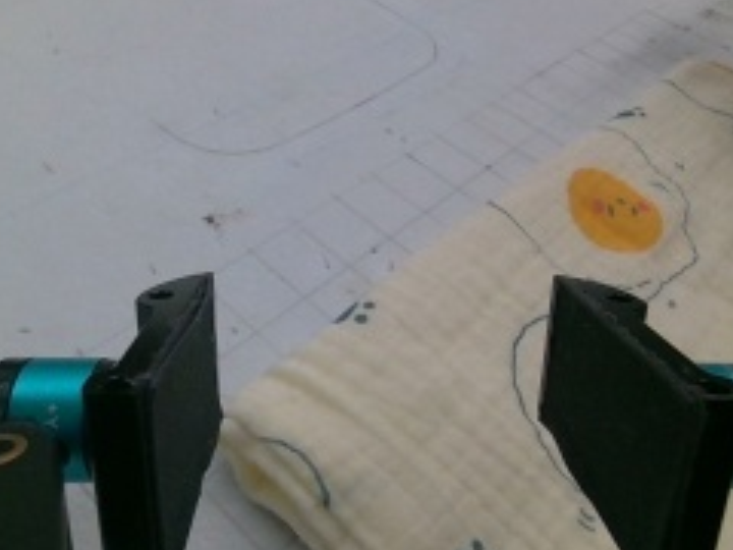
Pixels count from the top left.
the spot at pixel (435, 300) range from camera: 186 mm
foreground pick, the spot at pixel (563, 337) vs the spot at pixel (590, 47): The spot at pixel (563, 337)
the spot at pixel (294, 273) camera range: 200 mm
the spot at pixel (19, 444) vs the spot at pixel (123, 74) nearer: The spot at pixel (19, 444)
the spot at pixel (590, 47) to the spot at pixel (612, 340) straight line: 301 mm
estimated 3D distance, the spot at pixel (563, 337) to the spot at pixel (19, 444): 78 mm
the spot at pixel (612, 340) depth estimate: 89 mm
